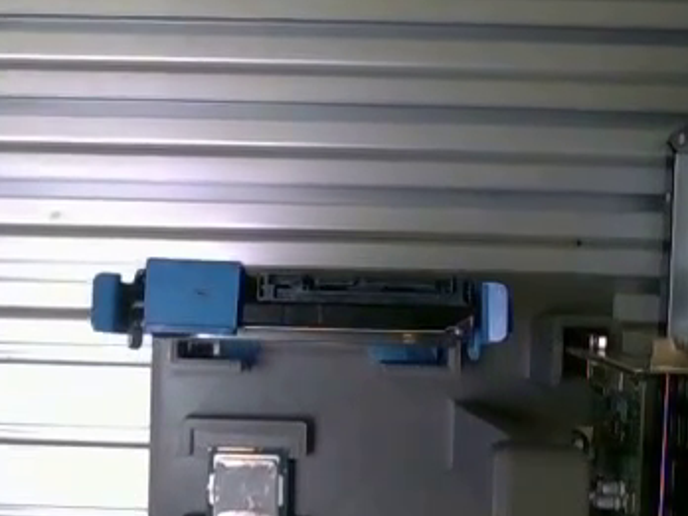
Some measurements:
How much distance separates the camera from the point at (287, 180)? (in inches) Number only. 15.0
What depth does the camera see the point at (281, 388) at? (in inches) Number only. 14.3
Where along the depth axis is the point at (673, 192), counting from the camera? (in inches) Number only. 14.8
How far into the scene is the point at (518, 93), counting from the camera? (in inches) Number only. 15.2
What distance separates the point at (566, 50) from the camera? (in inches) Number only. 15.3
